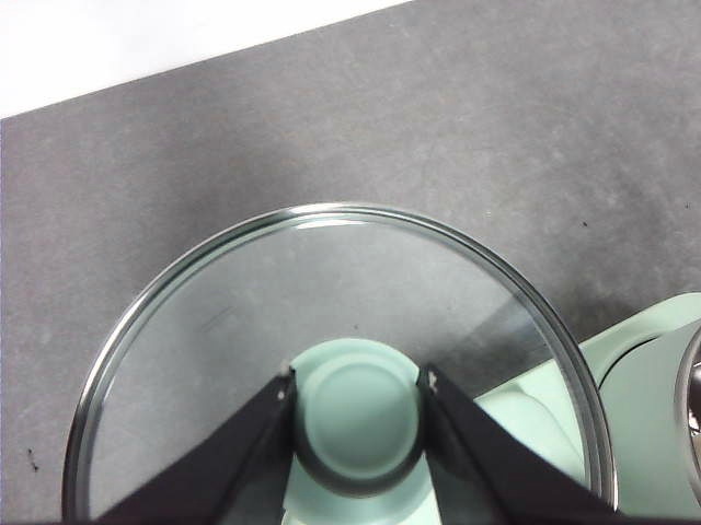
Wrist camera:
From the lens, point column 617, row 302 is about 411 mm away.
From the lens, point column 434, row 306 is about 394 mm away.
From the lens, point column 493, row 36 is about 511 mm away.
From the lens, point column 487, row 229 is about 425 mm away.
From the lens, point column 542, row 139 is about 465 mm away.
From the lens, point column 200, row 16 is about 443 mm away.
